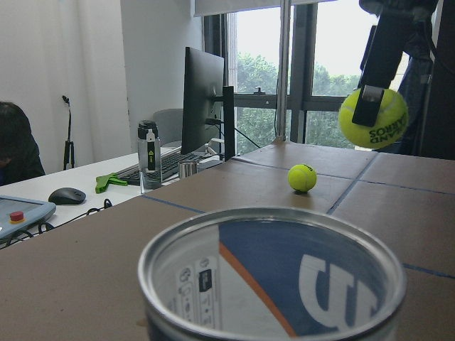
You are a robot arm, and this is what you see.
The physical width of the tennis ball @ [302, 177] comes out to 6.5 centimetres.
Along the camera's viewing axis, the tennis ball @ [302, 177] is 76.1 centimetres out.
